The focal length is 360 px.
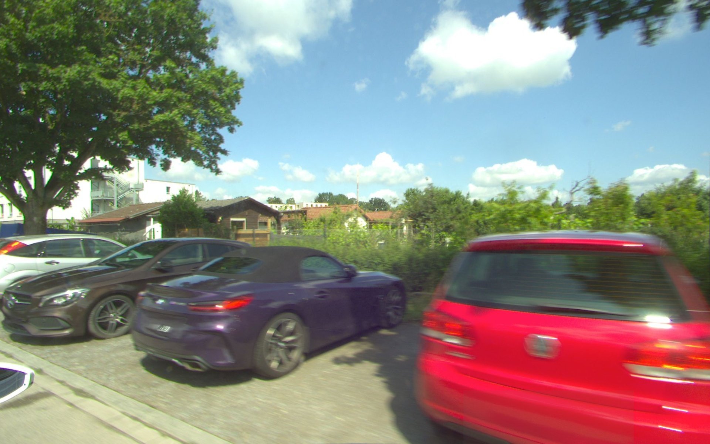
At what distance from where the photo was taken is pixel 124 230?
20.1 metres

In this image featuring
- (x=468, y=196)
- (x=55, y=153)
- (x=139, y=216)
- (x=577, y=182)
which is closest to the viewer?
(x=55, y=153)

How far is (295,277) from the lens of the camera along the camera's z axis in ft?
14.1

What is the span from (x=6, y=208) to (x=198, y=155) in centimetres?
5823

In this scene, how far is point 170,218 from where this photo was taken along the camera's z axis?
15636 mm

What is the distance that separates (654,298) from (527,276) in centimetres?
150

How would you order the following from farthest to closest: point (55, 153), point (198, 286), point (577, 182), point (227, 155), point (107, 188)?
point (107, 188), point (577, 182), point (227, 155), point (55, 153), point (198, 286)

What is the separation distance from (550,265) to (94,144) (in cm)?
1208

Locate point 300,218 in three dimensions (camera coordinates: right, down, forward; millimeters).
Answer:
(-3876, -698, 25796)

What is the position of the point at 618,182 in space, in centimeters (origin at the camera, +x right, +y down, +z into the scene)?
(731, -124, 1009)

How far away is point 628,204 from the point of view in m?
9.20

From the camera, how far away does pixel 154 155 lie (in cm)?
1252

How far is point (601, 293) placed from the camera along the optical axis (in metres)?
3.84

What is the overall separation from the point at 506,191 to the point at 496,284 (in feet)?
29.8

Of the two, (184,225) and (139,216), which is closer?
(184,225)

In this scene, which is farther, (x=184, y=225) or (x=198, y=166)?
(x=184, y=225)

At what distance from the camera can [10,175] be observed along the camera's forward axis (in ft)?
34.1

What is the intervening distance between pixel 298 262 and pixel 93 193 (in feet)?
187

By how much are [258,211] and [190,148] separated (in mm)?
9001

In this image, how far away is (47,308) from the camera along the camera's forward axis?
4.86 m

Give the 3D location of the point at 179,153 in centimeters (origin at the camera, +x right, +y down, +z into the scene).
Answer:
(-497, -205, 1026)

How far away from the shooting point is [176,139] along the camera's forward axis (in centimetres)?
990

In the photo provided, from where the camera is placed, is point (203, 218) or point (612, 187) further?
point (203, 218)
